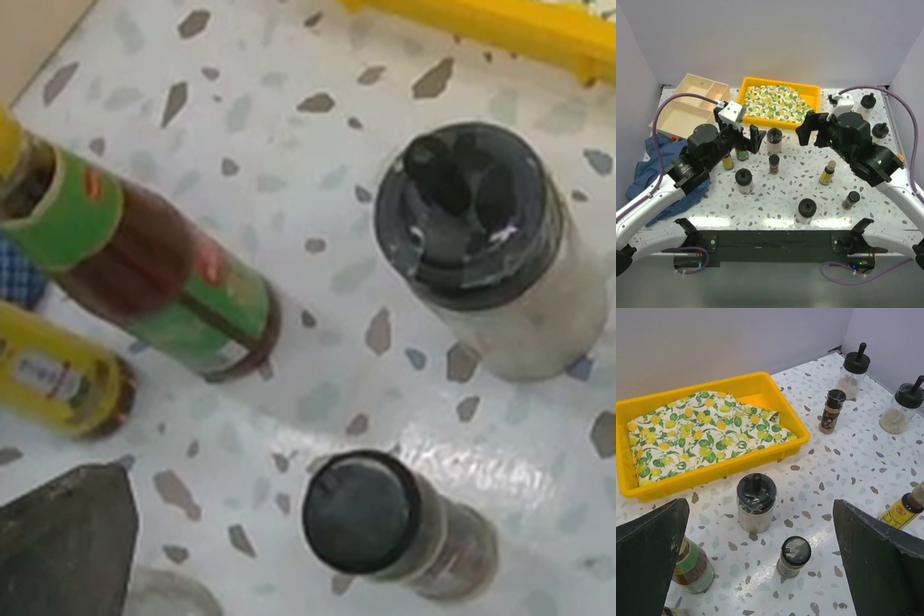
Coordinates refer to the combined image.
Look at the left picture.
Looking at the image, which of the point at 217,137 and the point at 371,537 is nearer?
the point at 371,537

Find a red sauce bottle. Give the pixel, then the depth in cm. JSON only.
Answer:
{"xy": [93, 232], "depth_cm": 41.7}

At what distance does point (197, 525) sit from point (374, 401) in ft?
0.312

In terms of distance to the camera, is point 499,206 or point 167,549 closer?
point 499,206

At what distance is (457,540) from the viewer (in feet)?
1.356

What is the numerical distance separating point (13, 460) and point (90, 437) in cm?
4.2

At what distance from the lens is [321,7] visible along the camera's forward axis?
0.584 metres

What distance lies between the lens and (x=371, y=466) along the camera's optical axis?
0.377 meters

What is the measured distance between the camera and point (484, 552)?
0.439 m

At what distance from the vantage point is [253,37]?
595mm

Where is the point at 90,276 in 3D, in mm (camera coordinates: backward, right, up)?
(-432, -77, 11)

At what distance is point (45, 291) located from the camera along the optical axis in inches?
23.38

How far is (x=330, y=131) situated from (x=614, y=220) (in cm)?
14.6

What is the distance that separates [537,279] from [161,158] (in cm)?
25.6

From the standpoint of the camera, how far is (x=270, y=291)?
53.9 centimetres

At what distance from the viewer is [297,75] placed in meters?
0.576

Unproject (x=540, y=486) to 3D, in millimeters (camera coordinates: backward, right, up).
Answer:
(-459, 93, -72)

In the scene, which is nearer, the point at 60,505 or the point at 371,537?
the point at 60,505
